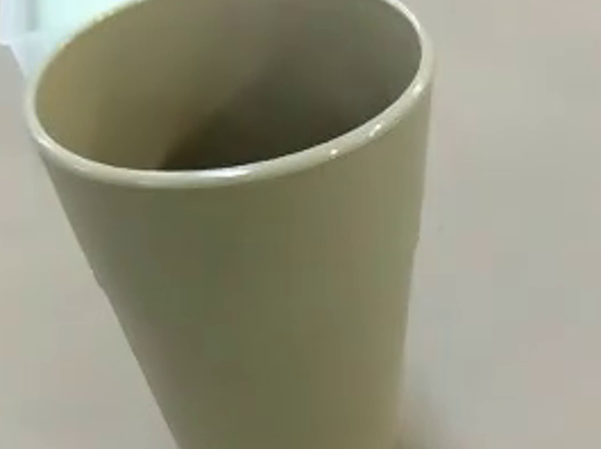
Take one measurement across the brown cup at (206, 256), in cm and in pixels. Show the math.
True span ≈ 7.1 cm
Opposite edges: (82, 248), (410, 271)
Span in the image = √((410 − 82)² + (271 − 248)²) = 329 px
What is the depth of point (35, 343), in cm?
33.7
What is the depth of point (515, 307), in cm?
32.2
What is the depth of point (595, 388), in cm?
29.1
